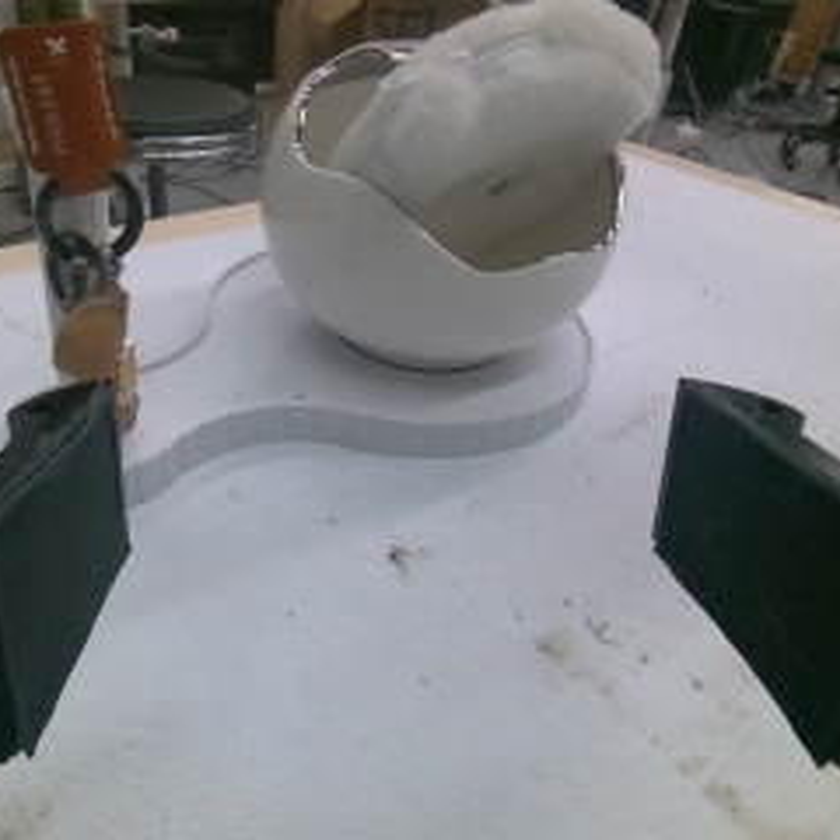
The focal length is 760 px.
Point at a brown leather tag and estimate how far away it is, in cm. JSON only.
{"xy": [54, 68], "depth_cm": 17.9}
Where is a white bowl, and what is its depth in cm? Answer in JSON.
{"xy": [432, 313], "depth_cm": 25.5}
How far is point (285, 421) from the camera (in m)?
0.269
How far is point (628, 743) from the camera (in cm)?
18.5
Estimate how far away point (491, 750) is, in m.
0.180
